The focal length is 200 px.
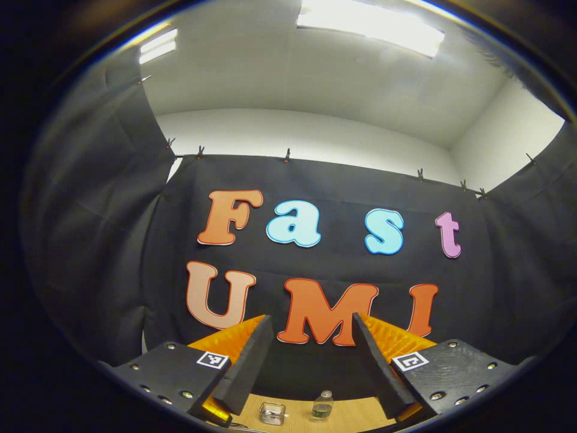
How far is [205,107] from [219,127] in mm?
542

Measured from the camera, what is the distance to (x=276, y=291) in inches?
24.80

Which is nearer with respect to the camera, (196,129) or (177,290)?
(177,290)

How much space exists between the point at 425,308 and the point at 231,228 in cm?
91.4

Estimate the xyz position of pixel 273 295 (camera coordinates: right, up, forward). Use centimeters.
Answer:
(-6.0, -31.5, 62.5)

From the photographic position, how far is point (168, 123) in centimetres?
162.4

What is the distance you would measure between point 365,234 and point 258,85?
6.063 feet

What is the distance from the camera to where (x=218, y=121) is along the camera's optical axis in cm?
164.1

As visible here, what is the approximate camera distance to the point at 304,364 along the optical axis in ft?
1.58

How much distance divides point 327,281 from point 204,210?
0.62 meters

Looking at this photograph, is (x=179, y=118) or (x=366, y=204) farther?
(x=179, y=118)

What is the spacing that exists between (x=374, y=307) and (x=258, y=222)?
0.59 metres

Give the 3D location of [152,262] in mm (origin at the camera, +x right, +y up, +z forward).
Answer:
(-598, -216, 657)

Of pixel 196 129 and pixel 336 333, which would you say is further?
pixel 196 129

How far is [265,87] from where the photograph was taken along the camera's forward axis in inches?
59.00

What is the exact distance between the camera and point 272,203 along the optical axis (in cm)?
81.2

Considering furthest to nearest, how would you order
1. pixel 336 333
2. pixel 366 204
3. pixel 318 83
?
pixel 318 83
pixel 366 204
pixel 336 333

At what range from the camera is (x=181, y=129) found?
1.59 metres

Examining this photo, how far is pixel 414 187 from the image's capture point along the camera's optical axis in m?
0.80

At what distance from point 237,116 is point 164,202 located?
4.541 feet

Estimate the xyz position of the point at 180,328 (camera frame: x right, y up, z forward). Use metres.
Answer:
(-0.467, -0.511, 0.574)

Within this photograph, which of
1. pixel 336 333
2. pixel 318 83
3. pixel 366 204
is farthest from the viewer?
pixel 318 83

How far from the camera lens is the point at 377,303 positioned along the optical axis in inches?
23.19
